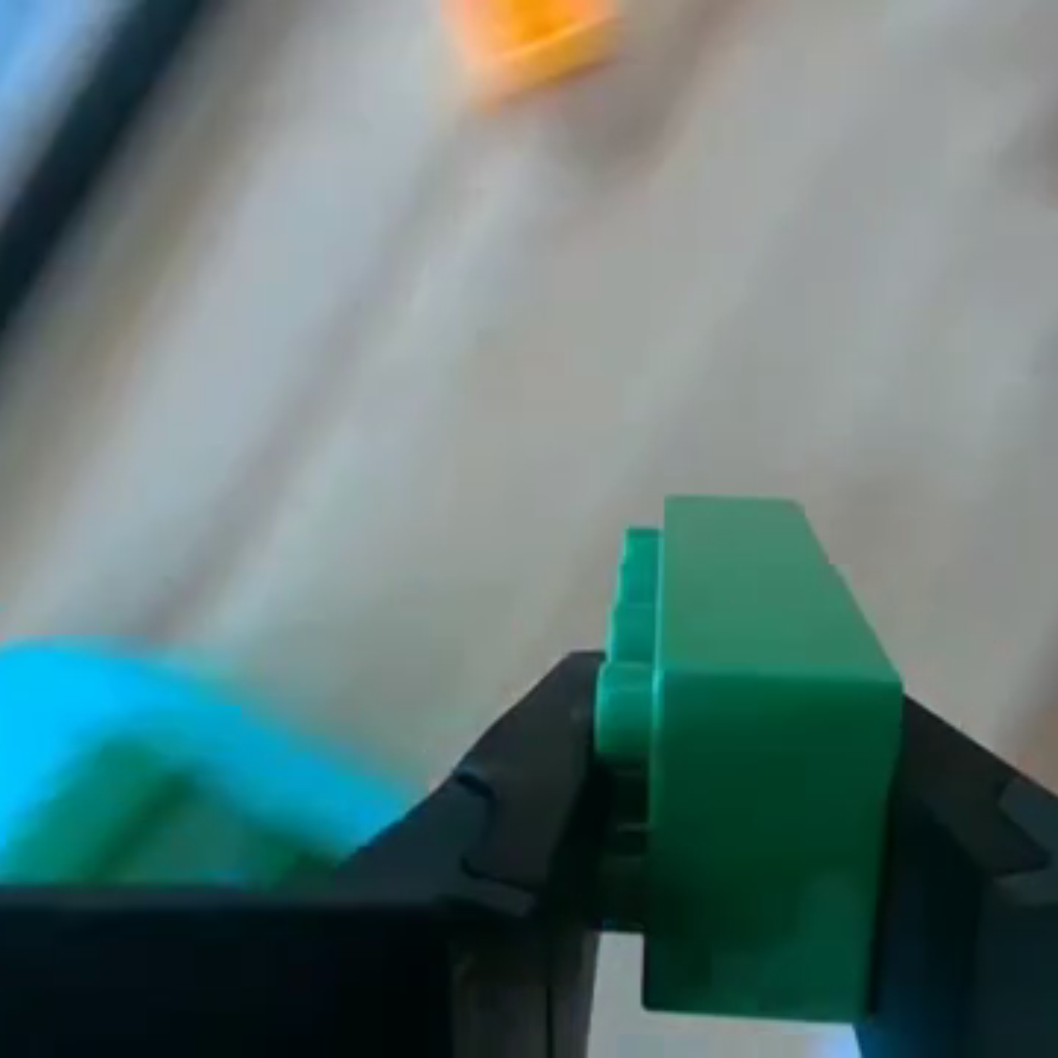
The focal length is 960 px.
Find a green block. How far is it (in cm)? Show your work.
Position in the image: (750, 733)
Edges: (594, 748), (896, 768)
Apparent span = √((896 − 594)² + (768 − 748)²) = 303 px
Physical span ≈ 2.5 cm
Distance = focal length × physical span ÷ apparent span = 960 × 2.5 ÷ 303 = 7.9 cm
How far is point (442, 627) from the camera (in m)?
0.289
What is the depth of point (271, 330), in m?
0.295
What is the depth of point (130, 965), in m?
0.035
